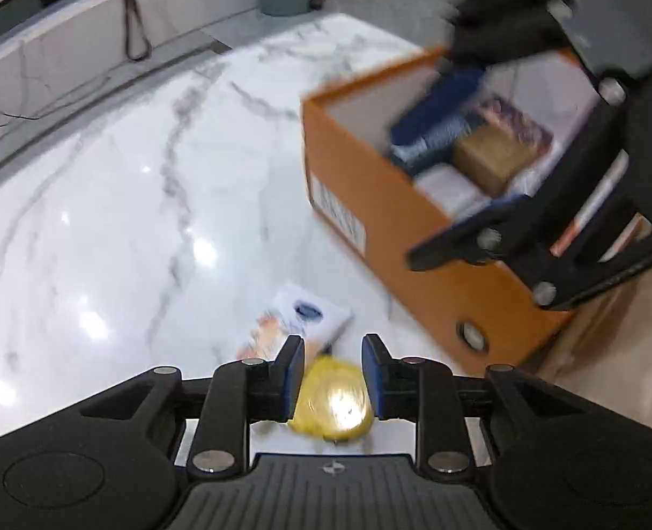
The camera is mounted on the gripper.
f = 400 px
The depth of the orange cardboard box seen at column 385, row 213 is 0.247 m.
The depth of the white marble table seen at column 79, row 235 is 0.353 m.
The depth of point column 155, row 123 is 0.445 m.
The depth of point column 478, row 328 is 0.226 m.
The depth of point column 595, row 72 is 0.087 m.
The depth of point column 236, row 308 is 0.306 m.
